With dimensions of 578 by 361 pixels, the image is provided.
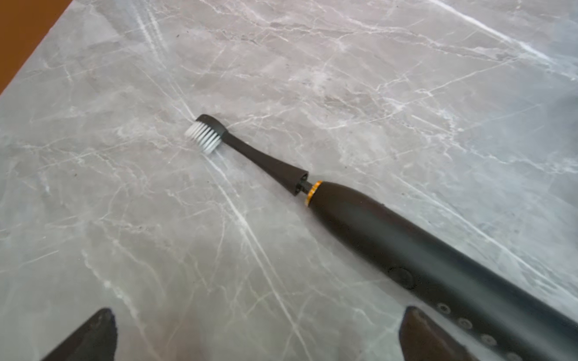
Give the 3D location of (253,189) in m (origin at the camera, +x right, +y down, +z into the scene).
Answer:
(-0.020, 0.004, 0.160)

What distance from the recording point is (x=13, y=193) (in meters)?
0.166

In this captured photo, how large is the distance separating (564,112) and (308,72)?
144mm

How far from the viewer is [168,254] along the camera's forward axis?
0.146 metres

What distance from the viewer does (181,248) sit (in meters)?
0.147

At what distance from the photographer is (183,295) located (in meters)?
0.137

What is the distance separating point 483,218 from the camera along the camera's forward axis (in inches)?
5.91

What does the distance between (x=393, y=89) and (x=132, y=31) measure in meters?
0.215

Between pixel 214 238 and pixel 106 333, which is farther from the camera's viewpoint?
pixel 214 238

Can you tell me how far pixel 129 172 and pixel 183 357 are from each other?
0.101m

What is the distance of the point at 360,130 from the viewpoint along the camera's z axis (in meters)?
0.175

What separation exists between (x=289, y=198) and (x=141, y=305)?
0.086 meters

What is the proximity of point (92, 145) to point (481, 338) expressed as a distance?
22.0cm

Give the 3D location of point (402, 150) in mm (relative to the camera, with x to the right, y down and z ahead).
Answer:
(61, -16, 168)

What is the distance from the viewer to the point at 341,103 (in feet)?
0.606

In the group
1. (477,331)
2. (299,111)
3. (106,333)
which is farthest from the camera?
(299,111)

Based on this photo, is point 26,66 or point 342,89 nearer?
point 342,89

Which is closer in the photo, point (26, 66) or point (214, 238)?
point (214, 238)

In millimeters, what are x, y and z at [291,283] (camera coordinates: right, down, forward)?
(0, 43, 137)

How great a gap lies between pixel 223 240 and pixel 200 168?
0.144ft

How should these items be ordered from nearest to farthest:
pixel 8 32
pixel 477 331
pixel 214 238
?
1. pixel 477 331
2. pixel 214 238
3. pixel 8 32

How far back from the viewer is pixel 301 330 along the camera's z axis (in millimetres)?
129

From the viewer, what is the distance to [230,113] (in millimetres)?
186
